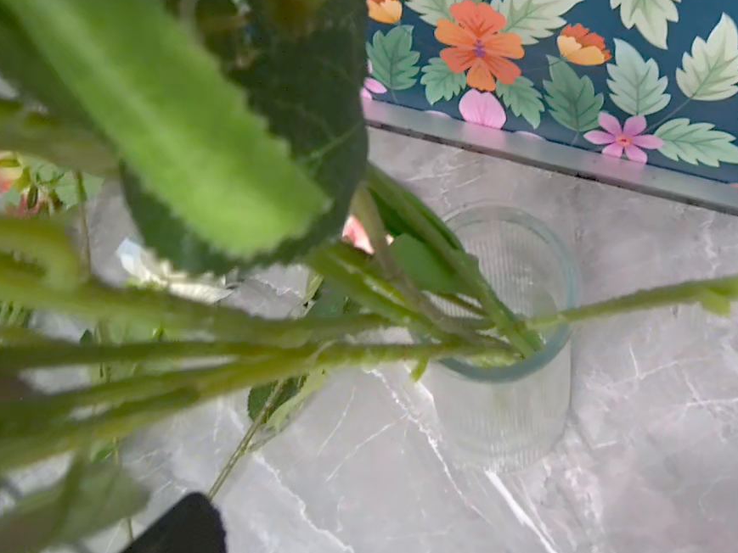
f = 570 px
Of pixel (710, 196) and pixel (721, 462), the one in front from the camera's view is pixel (721, 462).
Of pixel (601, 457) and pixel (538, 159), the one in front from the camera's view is pixel (601, 457).
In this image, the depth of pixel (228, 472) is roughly 41.4 cm.
